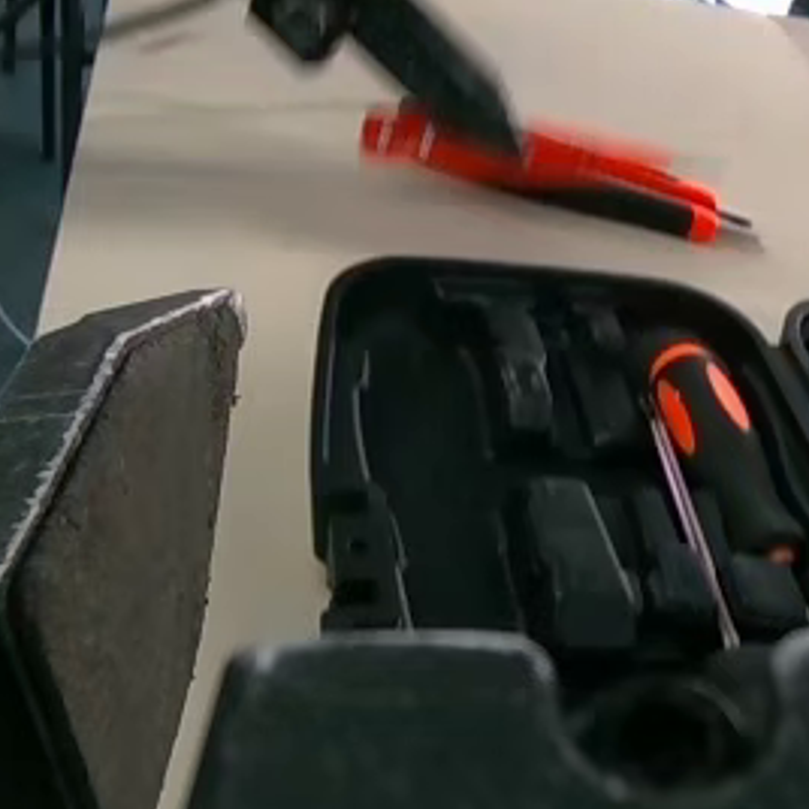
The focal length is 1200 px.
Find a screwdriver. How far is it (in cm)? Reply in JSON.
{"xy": [698, 399], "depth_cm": 34.9}
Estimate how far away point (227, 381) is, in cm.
10.2
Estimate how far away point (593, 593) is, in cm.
28.2
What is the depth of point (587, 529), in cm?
29.7
